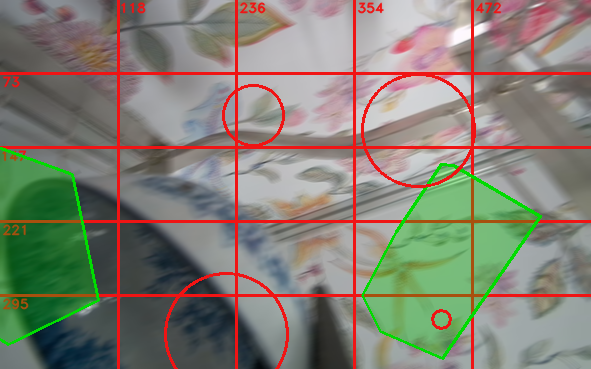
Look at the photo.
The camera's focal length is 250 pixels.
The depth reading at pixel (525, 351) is 42.2 cm.
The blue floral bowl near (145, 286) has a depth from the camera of 12.5 cm.
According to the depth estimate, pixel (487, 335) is 44.3 cm from the camera.
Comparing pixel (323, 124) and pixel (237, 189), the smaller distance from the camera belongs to pixel (323, 124).
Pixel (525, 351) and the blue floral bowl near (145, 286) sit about 57.0 cm from each other.
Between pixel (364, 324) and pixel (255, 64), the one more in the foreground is pixel (255, 64).
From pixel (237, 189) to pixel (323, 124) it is 20.7 cm.
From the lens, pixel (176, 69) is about 25.7 cm away.
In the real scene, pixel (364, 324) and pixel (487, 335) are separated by 20.3 cm, point to point.
